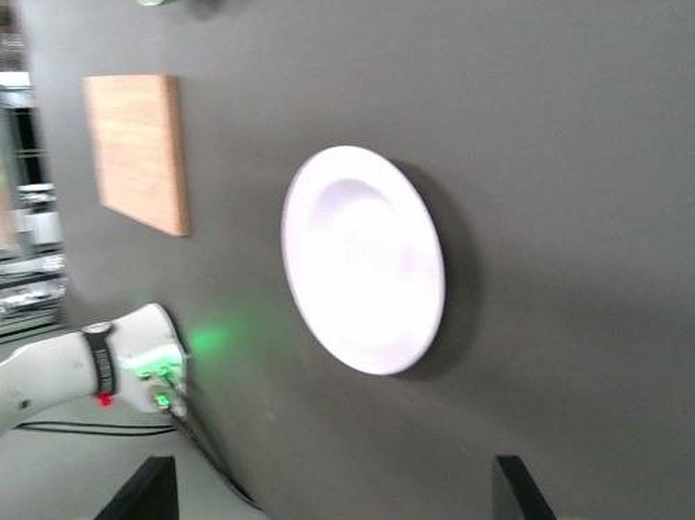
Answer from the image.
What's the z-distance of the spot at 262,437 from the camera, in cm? 79.1 cm
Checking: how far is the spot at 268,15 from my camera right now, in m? 0.590 m
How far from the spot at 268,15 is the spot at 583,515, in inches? 22.3 in
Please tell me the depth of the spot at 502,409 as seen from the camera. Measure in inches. 17.6 in
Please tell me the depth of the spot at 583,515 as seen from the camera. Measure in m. 0.404 m
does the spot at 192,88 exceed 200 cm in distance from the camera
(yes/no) no
